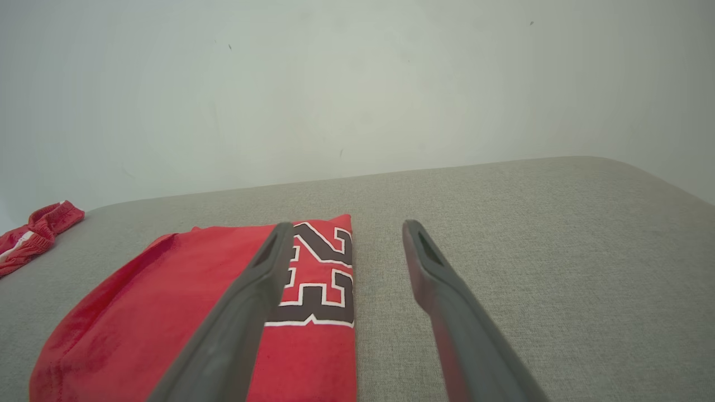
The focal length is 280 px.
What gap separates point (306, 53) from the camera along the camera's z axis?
1.749ft

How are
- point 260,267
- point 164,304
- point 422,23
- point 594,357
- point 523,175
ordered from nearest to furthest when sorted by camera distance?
point 260,267, point 594,357, point 164,304, point 523,175, point 422,23

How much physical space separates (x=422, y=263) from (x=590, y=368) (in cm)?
16.0

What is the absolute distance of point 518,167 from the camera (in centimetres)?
41.4

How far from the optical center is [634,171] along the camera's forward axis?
0.362 metres

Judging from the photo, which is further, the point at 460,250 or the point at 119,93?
the point at 119,93

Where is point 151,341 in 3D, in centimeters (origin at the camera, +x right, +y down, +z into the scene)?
(-14.5, 8.4, 18.3)

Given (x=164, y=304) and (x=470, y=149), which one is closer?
(x=164, y=304)

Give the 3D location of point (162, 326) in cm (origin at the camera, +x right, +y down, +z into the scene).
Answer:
(-14.1, 7.6, 19.0)

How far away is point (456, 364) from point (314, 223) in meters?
0.201

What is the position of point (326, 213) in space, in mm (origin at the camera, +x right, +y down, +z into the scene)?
(-43, -11, 352)

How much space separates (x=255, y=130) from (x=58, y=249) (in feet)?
1.330

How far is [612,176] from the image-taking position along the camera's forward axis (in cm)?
35.4

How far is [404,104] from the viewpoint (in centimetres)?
56.2

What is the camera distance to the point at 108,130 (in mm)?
652

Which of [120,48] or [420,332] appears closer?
[420,332]

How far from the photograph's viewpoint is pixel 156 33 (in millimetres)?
540

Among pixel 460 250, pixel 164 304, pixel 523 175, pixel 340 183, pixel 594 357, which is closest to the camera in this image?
pixel 594 357

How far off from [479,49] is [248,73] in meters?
0.461

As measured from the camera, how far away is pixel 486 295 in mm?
212

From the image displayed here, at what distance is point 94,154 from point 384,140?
29.98 inches

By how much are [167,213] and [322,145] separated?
0.334m

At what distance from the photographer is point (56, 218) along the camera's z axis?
0.454m
